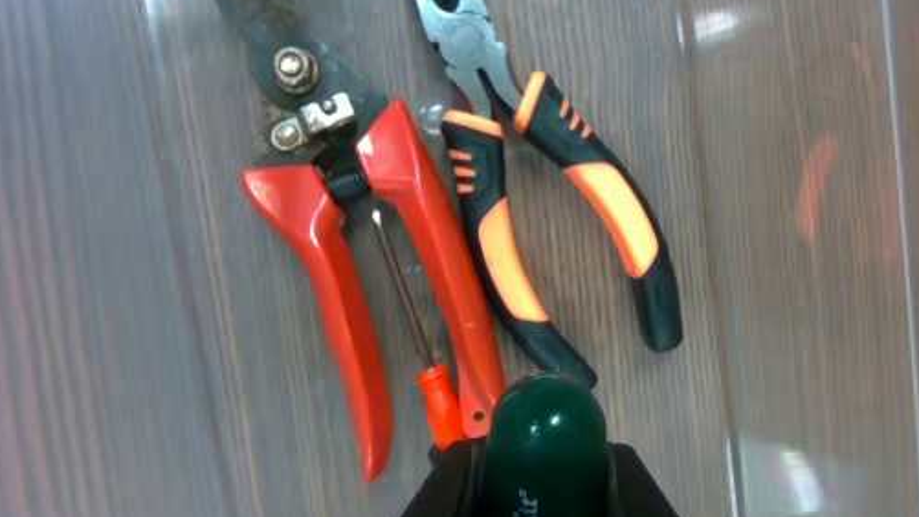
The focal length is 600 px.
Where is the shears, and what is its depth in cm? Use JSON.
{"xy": [334, 290], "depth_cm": 16.9}
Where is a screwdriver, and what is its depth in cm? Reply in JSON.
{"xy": [545, 439], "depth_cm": 8.4}
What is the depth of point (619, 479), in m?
0.078
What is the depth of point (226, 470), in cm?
18.6
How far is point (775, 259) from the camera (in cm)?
19.9
